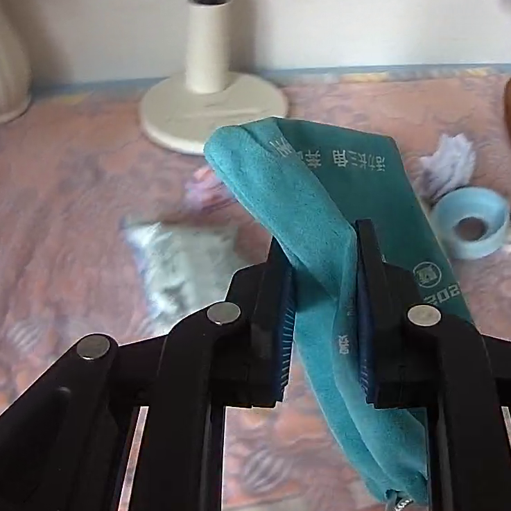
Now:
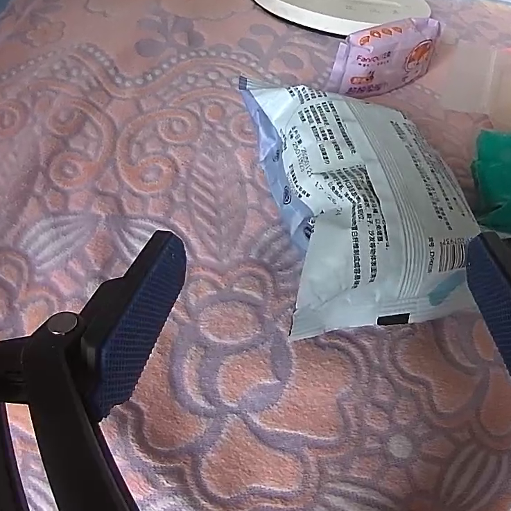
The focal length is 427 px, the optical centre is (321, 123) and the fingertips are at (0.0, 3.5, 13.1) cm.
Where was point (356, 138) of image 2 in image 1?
[181, 264]
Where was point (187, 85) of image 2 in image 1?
[95, 216]
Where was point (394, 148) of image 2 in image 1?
[203, 270]
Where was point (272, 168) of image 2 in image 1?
[142, 281]
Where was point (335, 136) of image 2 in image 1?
[169, 265]
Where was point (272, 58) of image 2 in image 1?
[152, 183]
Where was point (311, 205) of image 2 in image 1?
[158, 308]
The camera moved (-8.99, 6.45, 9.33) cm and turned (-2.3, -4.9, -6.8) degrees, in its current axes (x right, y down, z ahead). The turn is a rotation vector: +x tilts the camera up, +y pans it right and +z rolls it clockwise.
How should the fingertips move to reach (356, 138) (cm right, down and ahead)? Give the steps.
Match in image 1: (181, 264)
Lens distortion: too large to triangulate
Depth ≈ 16.6 cm
Right of the camera = (x − centre x) × depth / focal length = (356 − 321) × 16.6 / 427 = 1.4 cm
Down from the camera = (y − centre y) × depth / focal length = (138 − 123) × 16.6 / 427 = 0.6 cm
Offset = (right, down, depth) − fingertips = (1.4, 0.6, 16.6) − (0.0, 3.5, 13.1) = (1.4, -2.9, 3.5) cm
Between the fingers? no
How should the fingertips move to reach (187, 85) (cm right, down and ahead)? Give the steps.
Match in image 1: (95, 216)
Lens distortion: too large to triangulate
Depth ≈ 23.4 cm
Right of the camera ≈ -7.6 cm
Down from the camera ≈ -2.1 cm
Offset = (right, down, depth) − fingertips = (-7.6, -2.1, 23.4) − (0.0, 3.5, 13.1) = (-7.6, -5.6, 10.3) cm
Between the fingers? no
